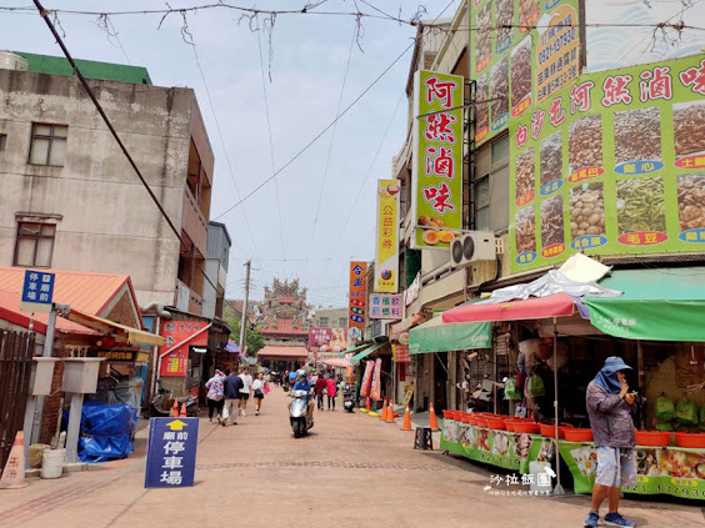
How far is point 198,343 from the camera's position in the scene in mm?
21771

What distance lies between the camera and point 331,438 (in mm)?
15855

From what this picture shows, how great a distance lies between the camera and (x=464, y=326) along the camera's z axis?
11398mm

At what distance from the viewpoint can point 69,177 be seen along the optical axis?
23267mm

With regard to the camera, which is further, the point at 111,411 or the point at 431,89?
the point at 431,89

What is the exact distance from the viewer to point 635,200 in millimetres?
10665

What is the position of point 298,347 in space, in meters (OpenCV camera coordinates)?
(-7.13, 11.02, 79.54)

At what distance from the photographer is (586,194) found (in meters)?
11.3

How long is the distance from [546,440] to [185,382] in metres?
16.1

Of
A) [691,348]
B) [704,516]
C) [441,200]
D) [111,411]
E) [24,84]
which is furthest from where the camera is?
[24,84]

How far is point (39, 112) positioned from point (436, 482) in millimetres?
21503

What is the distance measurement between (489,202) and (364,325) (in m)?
20.7

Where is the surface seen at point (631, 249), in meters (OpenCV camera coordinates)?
(4.98, -0.27, 10.58)

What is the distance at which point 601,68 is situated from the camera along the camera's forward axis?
37.1 feet

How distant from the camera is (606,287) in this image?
383 inches

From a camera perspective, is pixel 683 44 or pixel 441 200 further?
pixel 441 200

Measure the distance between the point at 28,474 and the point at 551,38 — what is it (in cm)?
1286

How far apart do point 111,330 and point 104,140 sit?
1357 cm

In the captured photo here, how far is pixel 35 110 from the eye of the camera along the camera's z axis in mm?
23542

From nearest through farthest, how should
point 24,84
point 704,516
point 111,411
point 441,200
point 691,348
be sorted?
point 704,516 → point 691,348 → point 111,411 → point 441,200 → point 24,84

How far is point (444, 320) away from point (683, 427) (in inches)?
169

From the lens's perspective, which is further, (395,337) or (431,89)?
(395,337)

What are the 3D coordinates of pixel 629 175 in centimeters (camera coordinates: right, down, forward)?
(502, -161, 1076)
